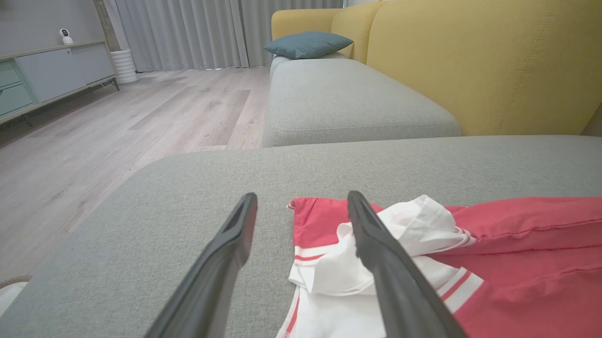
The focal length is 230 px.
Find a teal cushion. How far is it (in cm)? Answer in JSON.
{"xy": [308, 45], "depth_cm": 151.7}
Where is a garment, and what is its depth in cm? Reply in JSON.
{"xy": [534, 252], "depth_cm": 21.3}
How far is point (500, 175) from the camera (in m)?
0.319
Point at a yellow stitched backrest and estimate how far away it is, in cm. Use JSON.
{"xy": [500, 57], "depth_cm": 54.7}
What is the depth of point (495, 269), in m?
0.203
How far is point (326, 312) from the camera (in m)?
0.183
